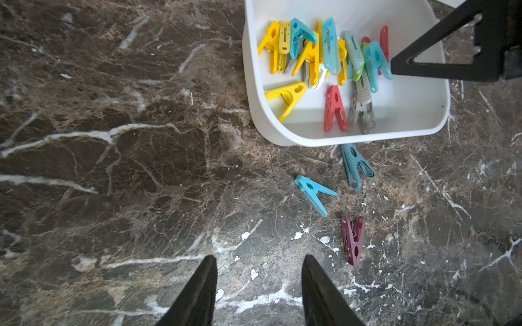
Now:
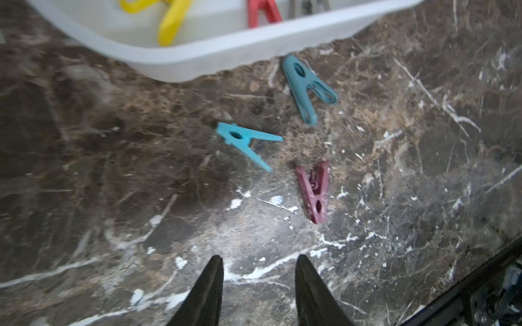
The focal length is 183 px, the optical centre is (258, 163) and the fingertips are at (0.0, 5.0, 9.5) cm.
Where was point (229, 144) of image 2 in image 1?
[301, 191]
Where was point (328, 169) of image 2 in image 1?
[364, 223]
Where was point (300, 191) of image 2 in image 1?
[342, 236]
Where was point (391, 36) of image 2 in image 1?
[408, 139]
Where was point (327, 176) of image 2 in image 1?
[363, 229]
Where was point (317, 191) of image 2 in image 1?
[355, 239]
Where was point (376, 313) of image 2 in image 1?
out of view
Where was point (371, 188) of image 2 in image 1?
[391, 245]
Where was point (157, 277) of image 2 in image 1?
[235, 282]
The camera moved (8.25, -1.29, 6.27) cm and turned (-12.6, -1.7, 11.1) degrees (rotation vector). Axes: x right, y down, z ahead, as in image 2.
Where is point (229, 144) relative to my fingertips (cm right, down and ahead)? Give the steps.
Same point in image 1: (301, 191)
Lens distortion: small
Without the rotation = (301, 191) rotated by (12.6, 1.7, -11.1) degrees = (307, 141)
Parallax in x = 307 - 229 = 78 px
Pixels from centre = 307 - 258 = 49 px
Depth = (focal length * move right - pixels from centre * move ahead) / parallax = (183 * 8.25 - 49 * 6.27) / 78 = (1509.75 - 307.23) / 78 = 1202.52 / 78 = 15.4 cm
Right of the camera ~ -2.5 cm
Down from the camera ~ -1.4 cm
From the fingertips = (right, down, depth) - fingertips = (-2.5, -1.4, 15.4) - (0.0, 5.0, 9.5) = (-2.5, -6.4, 5.9) cm
Between the fingers? no
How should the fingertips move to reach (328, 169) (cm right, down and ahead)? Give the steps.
Same point in image 1: (364, 223)
Lens distortion: small
Without the rotation = (364, 223) rotated by (12.6, 1.7, -11.1) degrees = (373, 160)
Parallax in x = 373 - 328 = 45 px
Pixels from centre = 373 - 258 = 115 px
Depth = (focal length * move right - pixels from centre * move ahead) / parallax = (183 * 8.25 - 115 * 6.27) / 45 = (1509.75 - 721.05) / 45 = 788.7 / 45 = 17.5 cm
Right of the camera = (x - centre x) * depth / focal length = (328 - 258) * 17.5 / 183 = 6.7 cm
Down from the camera = (y - centre y) * depth / focal length = (169 - 163) * 17.5 / 183 = 0.6 cm
From the fingertips = (right, down, depth) - fingertips = (6.7, 0.6, 17.5) - (0.0, 5.0, 9.5) = (6.7, -4.4, 8.0) cm
Between the fingers? no
